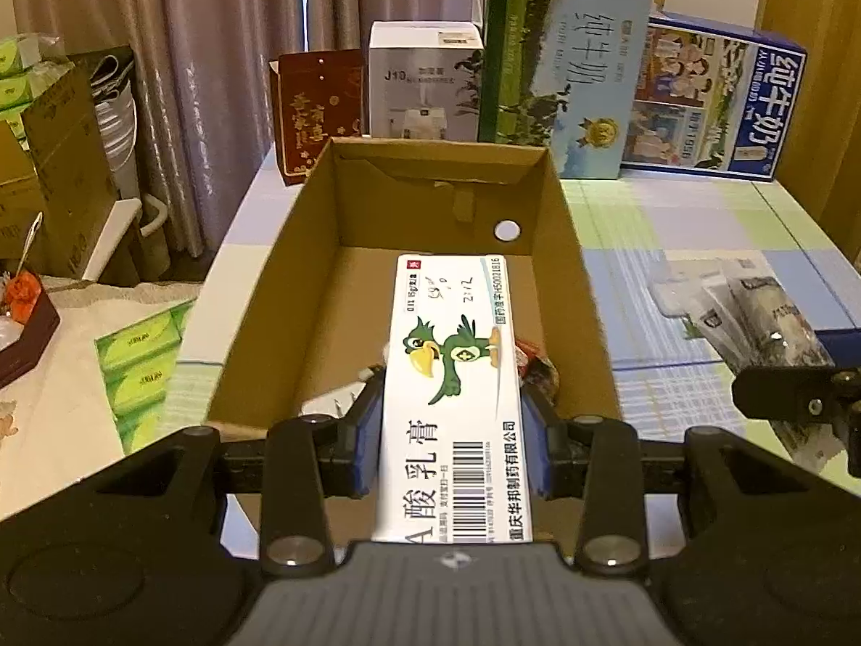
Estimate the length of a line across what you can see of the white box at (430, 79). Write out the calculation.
Physical size ~ 13.2 cm
Endpoints: (369, 77), (479, 82)
Size in pixels = sqrt((479 - 369)**2 + (82 - 77)**2) = 110 px
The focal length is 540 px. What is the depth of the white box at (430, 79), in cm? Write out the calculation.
Distance from the camera = focal length * physical size / size in pixels = 540 * 13.2 / 110 = 64.8 cm
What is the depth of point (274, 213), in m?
0.626
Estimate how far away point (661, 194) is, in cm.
71.0
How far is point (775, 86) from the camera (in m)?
0.668
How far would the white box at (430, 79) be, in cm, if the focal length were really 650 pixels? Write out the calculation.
Distance from the camera = focal length * physical size / size in pixels = 650 * 13.2 / 110 = 78.0 cm
